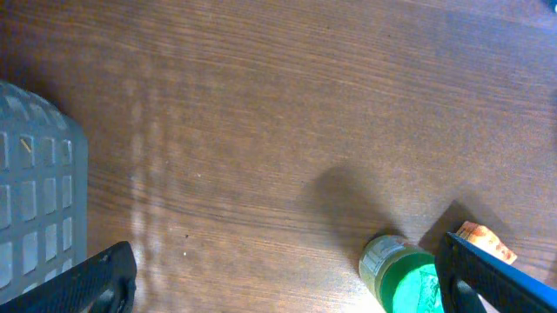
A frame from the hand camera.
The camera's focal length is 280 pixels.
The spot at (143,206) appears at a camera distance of 29cm.
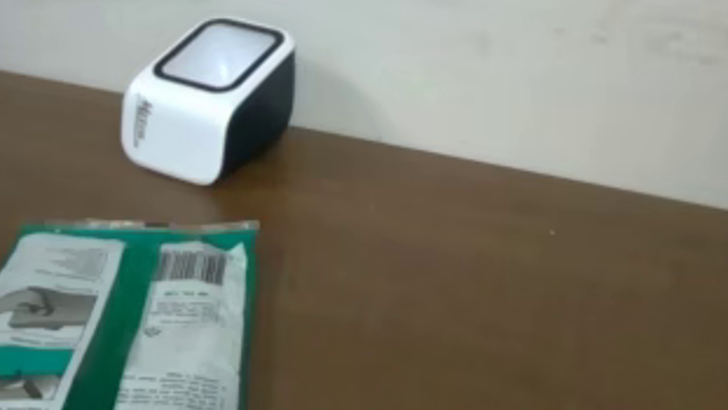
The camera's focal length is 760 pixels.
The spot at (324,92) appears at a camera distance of 64cm.
